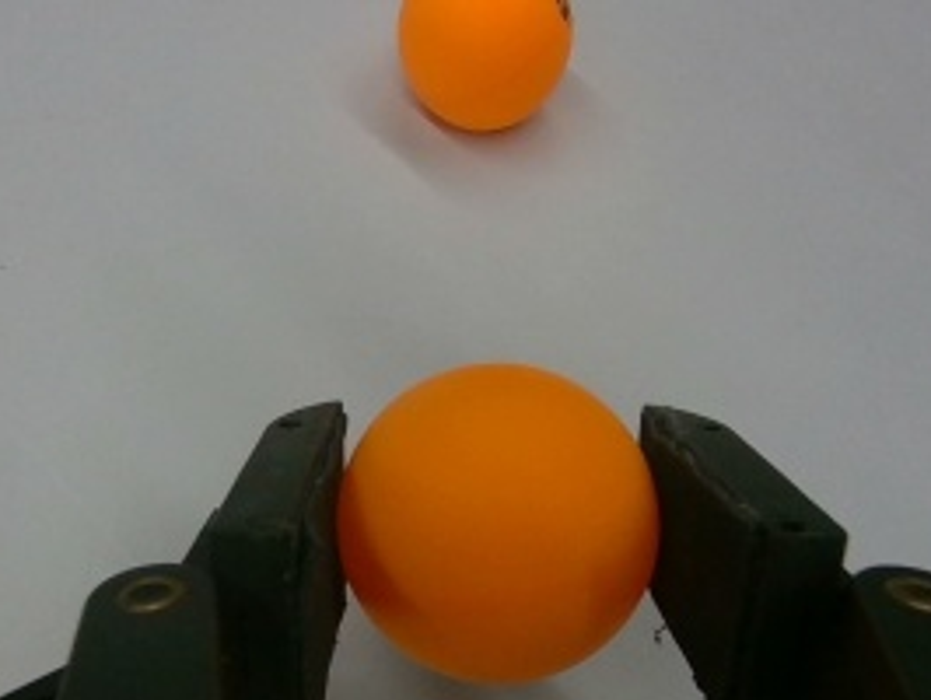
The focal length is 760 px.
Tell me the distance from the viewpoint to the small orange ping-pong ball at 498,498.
about 0.08 m
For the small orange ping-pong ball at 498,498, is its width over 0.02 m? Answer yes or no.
yes
